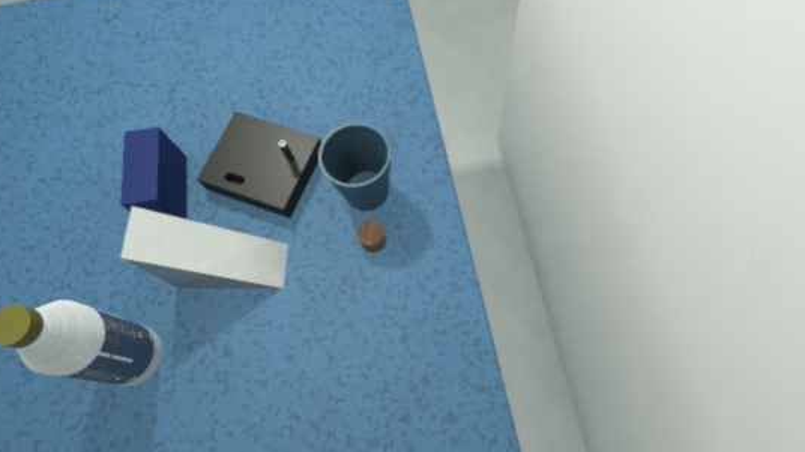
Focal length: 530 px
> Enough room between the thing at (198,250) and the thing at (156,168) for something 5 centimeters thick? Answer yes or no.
No.
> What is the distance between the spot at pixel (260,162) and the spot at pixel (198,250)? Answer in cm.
12
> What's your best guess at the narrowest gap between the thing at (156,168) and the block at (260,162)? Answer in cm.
2
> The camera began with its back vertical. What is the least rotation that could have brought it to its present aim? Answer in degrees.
68
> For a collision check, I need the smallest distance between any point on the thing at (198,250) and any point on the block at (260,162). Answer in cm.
3
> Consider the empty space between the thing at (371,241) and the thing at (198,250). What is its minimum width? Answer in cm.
8
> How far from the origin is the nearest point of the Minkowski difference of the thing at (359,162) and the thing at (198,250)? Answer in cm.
8
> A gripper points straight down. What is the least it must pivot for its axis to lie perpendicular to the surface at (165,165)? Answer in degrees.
90
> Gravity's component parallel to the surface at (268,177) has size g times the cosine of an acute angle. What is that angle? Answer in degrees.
90
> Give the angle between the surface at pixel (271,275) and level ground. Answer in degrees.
42
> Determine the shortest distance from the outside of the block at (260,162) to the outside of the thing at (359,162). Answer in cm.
4
